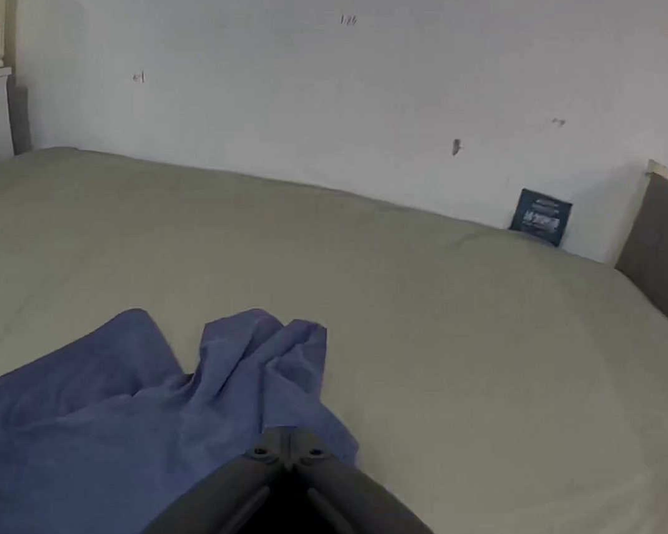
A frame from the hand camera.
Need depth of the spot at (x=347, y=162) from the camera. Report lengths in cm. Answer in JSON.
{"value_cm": 95.8}
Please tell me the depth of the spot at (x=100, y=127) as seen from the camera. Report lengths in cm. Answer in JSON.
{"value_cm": 99.6}
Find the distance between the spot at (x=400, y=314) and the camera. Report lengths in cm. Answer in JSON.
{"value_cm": 49.4}
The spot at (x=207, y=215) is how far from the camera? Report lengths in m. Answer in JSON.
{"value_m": 0.680}
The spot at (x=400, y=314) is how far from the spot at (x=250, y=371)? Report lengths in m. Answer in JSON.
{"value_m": 0.243}
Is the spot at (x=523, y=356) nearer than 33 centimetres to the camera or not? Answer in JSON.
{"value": false}
